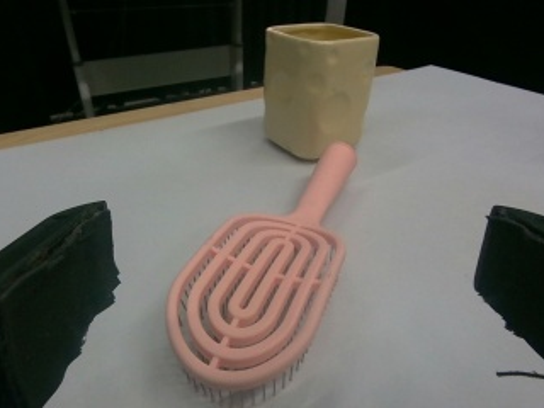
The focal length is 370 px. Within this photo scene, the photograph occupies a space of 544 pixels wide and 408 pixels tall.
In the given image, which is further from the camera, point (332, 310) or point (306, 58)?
point (306, 58)

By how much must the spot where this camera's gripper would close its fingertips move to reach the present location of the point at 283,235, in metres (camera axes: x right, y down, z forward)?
(0.001, 0.012, 0.113)

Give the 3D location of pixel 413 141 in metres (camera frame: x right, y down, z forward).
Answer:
(0.157, -0.069, 0.414)

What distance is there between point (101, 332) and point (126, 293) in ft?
0.093

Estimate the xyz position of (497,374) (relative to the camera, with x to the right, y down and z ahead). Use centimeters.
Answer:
(11.3, 8.6, 18.7)

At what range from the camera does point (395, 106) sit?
50.8 centimetres

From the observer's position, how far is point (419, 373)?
18.5cm

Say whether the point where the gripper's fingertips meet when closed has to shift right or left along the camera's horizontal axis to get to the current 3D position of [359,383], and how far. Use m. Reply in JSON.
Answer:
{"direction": "right", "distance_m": 0.036}

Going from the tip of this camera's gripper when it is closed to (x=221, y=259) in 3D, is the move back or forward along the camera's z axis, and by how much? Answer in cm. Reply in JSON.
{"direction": "forward", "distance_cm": 8.2}

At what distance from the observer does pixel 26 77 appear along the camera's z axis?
1.461m

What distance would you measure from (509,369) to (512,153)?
28.5 centimetres

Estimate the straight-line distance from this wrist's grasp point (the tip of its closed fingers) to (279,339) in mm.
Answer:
68

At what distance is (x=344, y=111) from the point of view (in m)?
0.342

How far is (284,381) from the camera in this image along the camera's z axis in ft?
0.584

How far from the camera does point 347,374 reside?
18.3cm

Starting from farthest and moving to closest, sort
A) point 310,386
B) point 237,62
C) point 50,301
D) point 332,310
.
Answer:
point 237,62
point 332,310
point 310,386
point 50,301

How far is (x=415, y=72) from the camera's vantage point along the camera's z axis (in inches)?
25.52

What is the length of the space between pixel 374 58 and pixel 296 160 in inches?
4.56

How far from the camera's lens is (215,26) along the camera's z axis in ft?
5.732

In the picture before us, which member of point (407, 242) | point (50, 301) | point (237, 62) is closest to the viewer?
point (50, 301)

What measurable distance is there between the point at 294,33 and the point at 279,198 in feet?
0.562

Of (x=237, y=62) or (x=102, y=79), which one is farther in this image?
(x=237, y=62)

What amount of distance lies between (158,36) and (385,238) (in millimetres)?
1693

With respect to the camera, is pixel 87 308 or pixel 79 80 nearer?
pixel 87 308

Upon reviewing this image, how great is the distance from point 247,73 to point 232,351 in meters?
1.918

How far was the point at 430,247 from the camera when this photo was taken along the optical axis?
0.266m

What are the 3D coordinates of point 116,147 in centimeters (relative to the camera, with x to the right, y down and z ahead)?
(-16.2, -5.9, 37.8)
